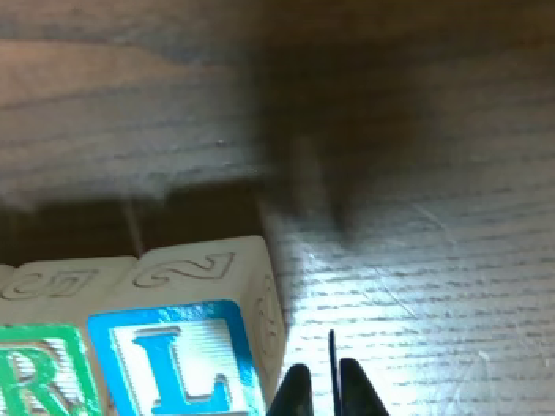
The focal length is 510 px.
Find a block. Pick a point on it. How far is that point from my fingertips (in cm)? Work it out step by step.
Where the fingertips would meet: at (309, 407), depth ≈ 9.5 cm
Block: at (186, 325), depth ≈ 9.3 cm
Ahead = object depth − fingertip depth = 9.3 − 9.5 = -0.2 cm
Right of the fingertips ≈ -2.2 cm
Down from the fingertips ≈ -1.6 cm
Straight-line distance = √(ahead² + right² + down²) = √((-0.2)² + (-2.2)² + (-1.6)²) = 2.7 cm
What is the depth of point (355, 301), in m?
0.122
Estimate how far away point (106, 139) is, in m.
0.114
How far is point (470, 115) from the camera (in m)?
0.106
